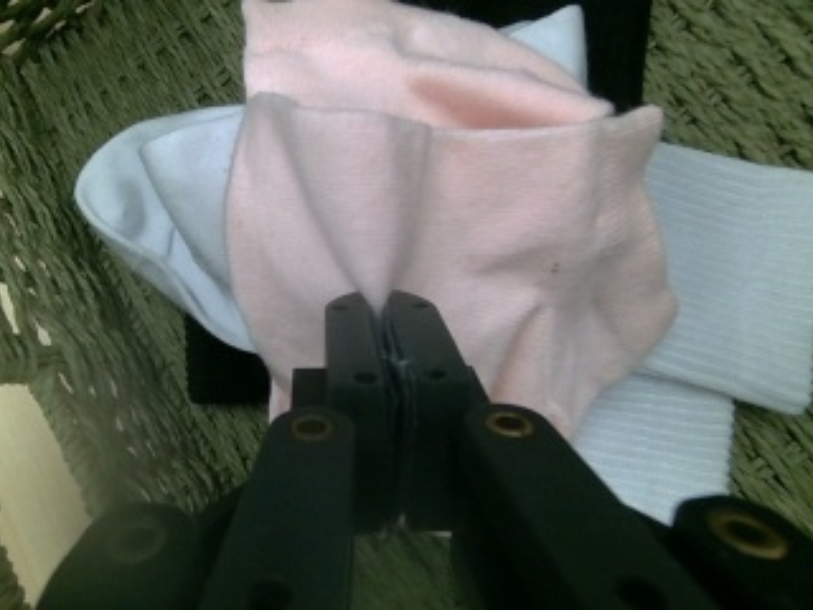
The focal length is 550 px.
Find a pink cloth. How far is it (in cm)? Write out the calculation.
Location: (438, 169)
Opposite edges: (230, 200), (656, 229)
Size in pixels = √((656 − 230)² + (229 − 200)²) = 427 px
Physical size ≈ 9.1 cm
Depth = focal length × physical size / size in pixels = 550 × 9.1 / 427 = 11.7 cm
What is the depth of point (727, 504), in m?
0.06
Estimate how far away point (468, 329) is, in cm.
11.6
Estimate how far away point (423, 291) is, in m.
0.12
